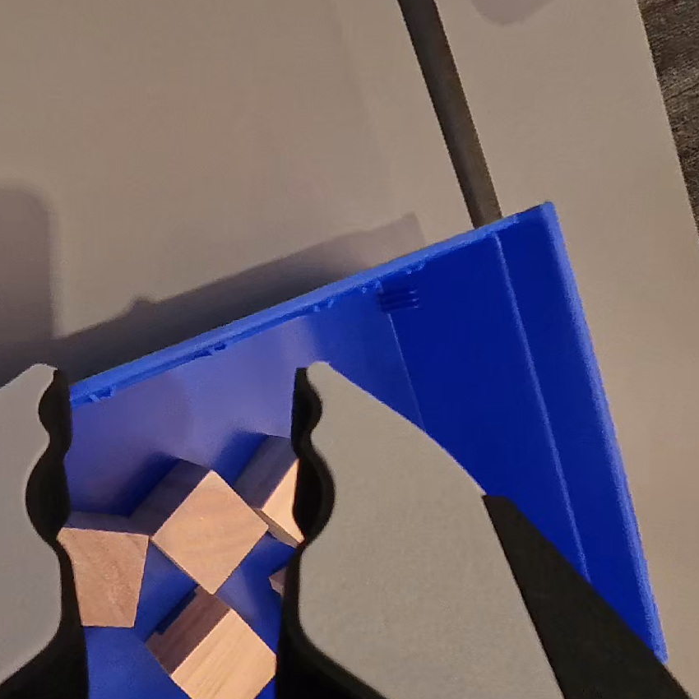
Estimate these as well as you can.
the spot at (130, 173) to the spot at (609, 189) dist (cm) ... 30.9
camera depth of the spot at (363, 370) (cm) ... 36.4
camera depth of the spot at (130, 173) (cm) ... 29.7
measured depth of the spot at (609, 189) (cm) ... 47.5
